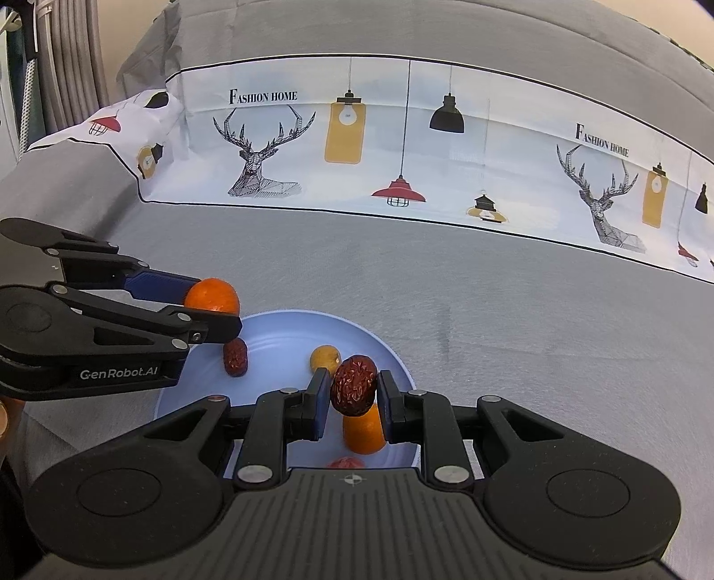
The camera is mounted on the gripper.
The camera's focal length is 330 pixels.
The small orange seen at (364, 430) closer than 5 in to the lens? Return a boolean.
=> False
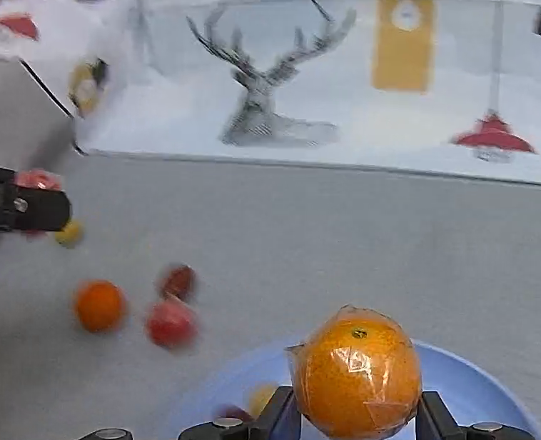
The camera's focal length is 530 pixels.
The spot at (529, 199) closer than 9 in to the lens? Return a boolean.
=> False
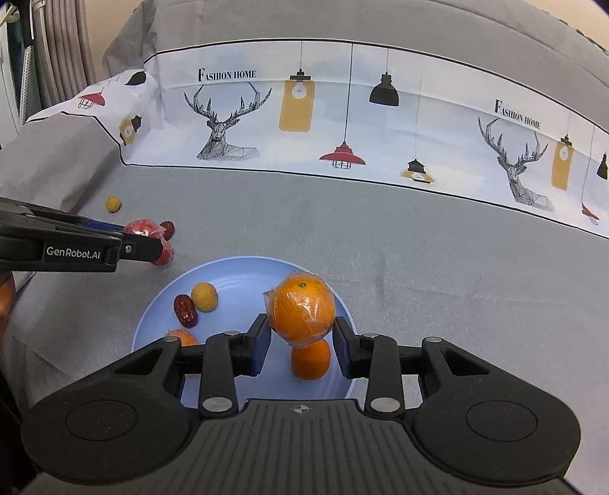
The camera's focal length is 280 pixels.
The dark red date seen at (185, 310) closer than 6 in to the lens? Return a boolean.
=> False
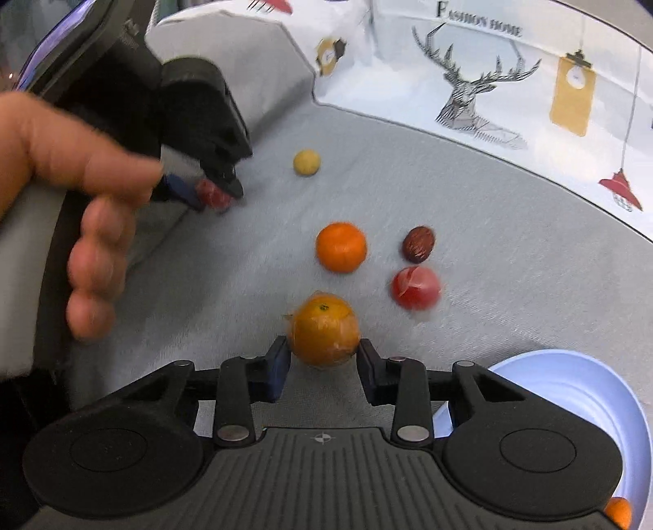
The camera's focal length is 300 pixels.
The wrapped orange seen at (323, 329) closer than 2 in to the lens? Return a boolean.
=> False
